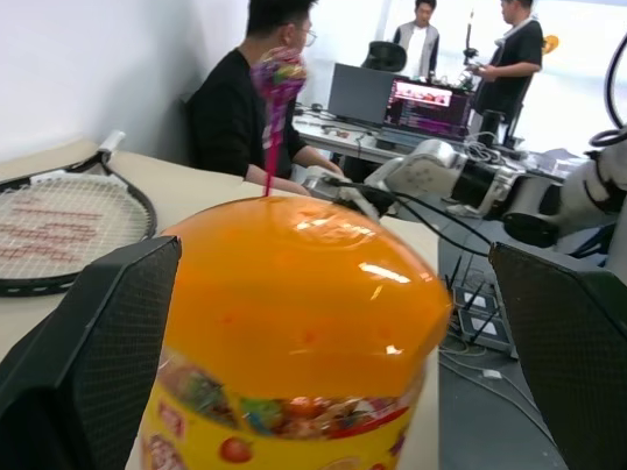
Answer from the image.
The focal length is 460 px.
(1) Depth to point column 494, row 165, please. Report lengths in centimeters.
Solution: 51.4 cm
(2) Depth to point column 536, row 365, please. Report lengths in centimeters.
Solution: 8.6 cm
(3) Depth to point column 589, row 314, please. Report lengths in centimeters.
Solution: 7.1 cm
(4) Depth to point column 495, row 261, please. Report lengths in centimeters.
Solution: 10.8 cm
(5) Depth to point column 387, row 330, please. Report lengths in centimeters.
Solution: 17.0 cm
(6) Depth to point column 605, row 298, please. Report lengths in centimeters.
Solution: 7.1 cm
